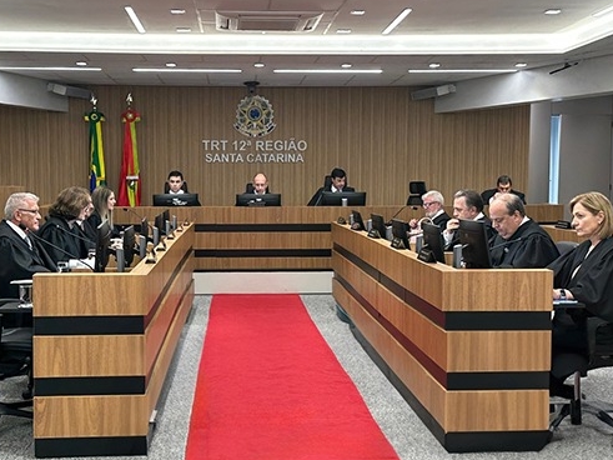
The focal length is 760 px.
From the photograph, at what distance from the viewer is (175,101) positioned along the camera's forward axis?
1417cm

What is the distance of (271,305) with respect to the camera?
8.84 m

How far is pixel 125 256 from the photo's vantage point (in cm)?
489

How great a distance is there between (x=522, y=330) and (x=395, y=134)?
10779 mm

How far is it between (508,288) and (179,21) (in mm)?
5974

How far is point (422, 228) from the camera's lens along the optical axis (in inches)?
194

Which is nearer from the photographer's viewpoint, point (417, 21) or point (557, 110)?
point (417, 21)

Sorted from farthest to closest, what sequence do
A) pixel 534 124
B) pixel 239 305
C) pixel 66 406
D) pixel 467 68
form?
pixel 534 124, pixel 467 68, pixel 239 305, pixel 66 406

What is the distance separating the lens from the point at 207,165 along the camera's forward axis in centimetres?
1443

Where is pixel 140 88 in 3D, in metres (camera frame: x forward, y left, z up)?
(13.94, 3.09, 2.63)

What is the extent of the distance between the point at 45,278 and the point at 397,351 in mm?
2530

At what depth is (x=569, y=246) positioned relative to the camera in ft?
17.3

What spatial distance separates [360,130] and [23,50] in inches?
272

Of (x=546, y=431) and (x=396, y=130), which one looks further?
(x=396, y=130)

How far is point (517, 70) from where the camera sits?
38.5 ft

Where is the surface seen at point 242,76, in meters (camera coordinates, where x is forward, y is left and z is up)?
(12.63, 1.07, 2.56)

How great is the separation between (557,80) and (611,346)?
7.25m

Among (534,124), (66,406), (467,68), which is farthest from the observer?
(534,124)

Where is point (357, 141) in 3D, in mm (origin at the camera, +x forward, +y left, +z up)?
(14678, -977, 1695)

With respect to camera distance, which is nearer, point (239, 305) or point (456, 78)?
point (239, 305)

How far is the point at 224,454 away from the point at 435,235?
1752mm

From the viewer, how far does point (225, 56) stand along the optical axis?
10.2 metres

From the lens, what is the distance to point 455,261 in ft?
14.4
